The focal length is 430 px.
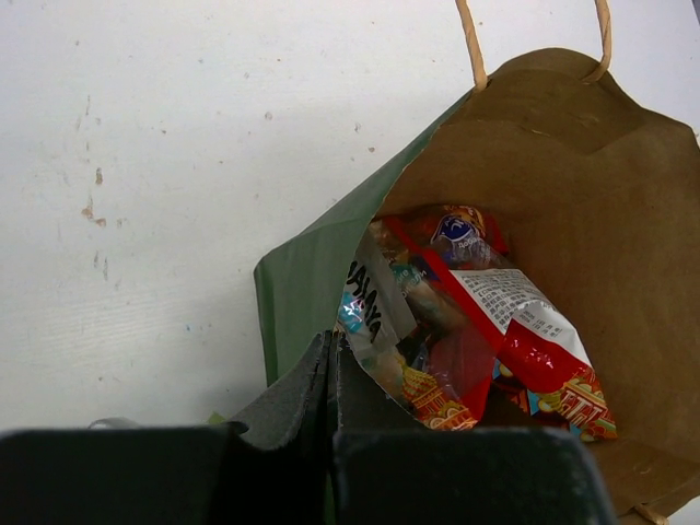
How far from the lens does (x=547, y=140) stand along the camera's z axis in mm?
234

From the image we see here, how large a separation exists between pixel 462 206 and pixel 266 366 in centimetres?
21.6

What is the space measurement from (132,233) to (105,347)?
9.9cm

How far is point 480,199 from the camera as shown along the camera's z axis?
312 millimetres

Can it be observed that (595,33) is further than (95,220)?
Yes

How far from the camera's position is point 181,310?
371 mm

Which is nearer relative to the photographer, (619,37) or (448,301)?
(448,301)

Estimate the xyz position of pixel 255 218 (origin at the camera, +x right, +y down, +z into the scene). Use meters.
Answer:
(-0.095, -0.045, 0.399)

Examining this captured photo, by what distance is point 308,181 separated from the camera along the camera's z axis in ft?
1.369

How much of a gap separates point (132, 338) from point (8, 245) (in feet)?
0.407

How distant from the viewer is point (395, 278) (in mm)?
246

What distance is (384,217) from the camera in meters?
0.311

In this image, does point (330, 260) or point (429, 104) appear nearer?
point (330, 260)

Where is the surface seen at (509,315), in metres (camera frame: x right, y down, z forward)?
(0.073, 0.024, 0.204)

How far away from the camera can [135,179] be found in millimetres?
376

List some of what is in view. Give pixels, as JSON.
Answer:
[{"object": "paper bag", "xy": [298, 287]}]

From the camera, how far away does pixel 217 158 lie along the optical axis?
1.305 ft
